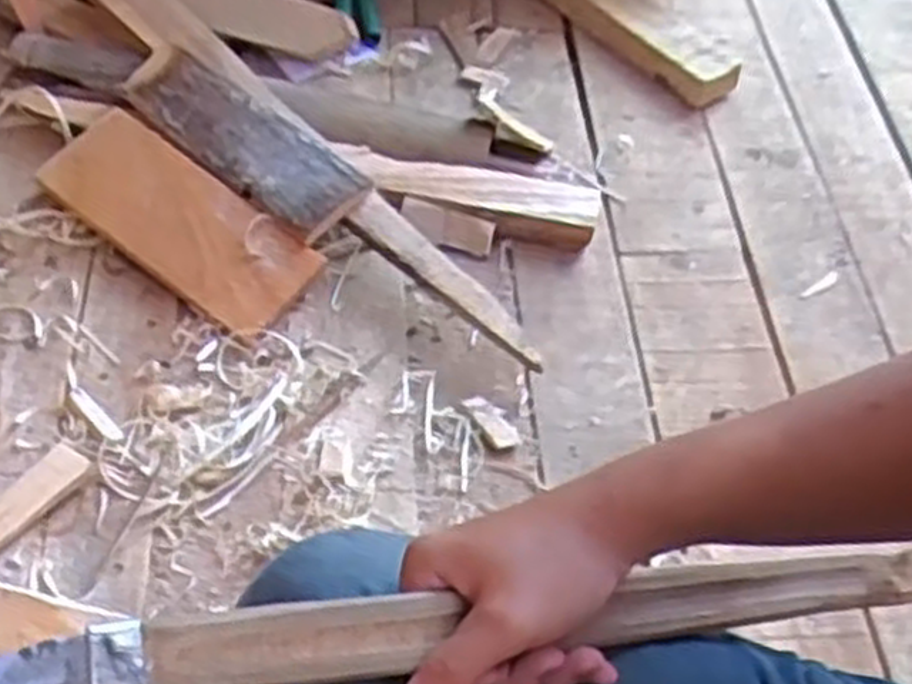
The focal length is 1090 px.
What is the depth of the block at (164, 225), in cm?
87.0
